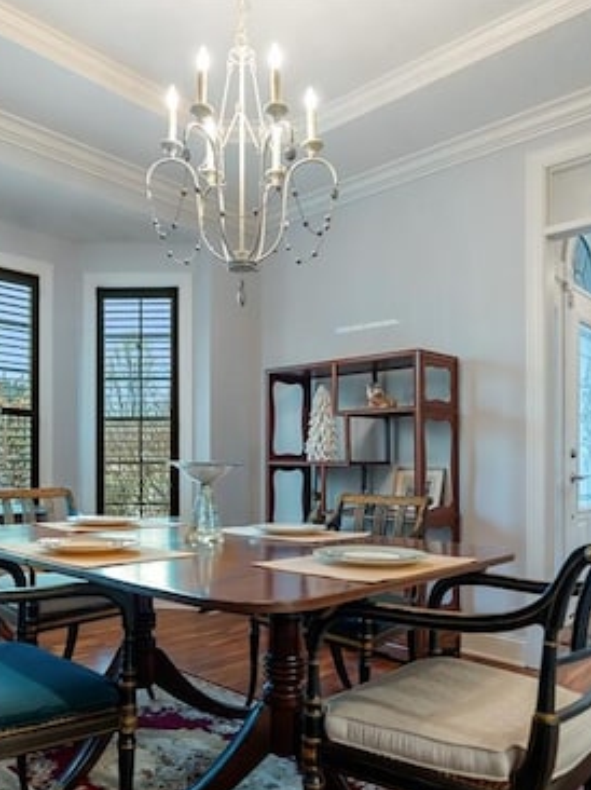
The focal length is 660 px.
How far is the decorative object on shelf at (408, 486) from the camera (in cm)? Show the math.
Edge pixels: (391, 489), (445, 489)
Physical size ≈ 28.7 cm
Size in the image = 445 − 391 = 54 px
Distance = focal length × physical size / size in the image = 660 × 28.7 / 54 = 350.8 cm
